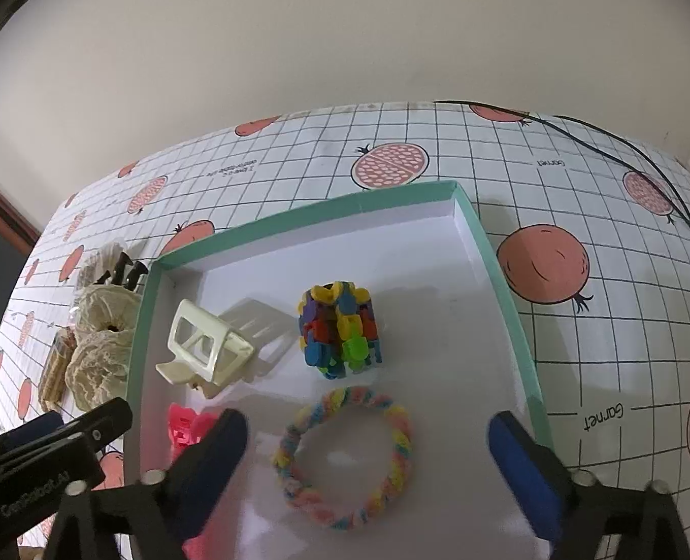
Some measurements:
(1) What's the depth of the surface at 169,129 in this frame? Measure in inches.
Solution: 15.6 inches.
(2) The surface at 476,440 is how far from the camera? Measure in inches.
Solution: 4.8 inches.
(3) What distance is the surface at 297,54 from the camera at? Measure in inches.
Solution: 11.6 inches.
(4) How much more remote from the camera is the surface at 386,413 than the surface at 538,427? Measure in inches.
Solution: 1.3 inches.
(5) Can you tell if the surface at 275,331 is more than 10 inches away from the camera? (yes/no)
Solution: No.
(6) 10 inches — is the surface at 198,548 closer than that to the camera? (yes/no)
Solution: Yes.
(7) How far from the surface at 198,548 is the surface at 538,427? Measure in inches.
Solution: 7.4 inches.
